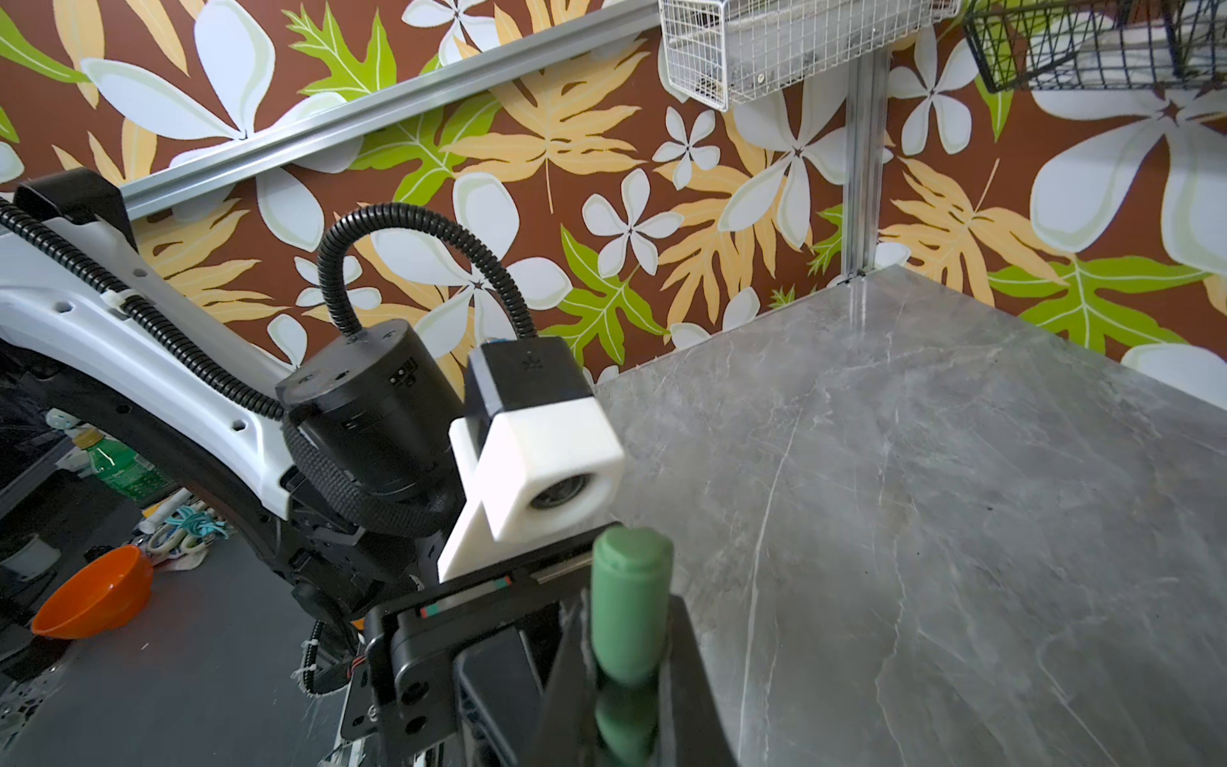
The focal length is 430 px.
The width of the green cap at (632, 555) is 1.2 cm.
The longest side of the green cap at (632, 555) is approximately 2.5 cm.
